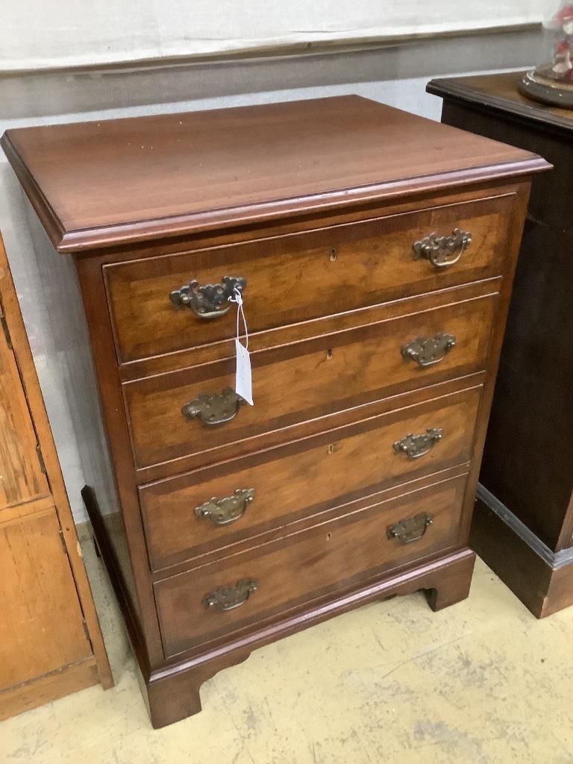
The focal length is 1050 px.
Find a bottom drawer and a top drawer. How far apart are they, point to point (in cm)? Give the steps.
Bottom drawer: at (306, 565), depth ~ 149.6 cm
Top drawer: at (305, 274), depth ~ 122.9 cm
Difference in the image plane ~ 38.6 cm
Depth difference = 149.6 - 122.9 = 26.7 cm
Distance = sqrt(difference in the image plane**2 + depth difference**2) = sqrt(38.6**2 + 26.7**2) = 46.9 cm
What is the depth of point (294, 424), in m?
1.342
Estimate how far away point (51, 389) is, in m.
1.700
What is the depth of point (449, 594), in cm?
168.8
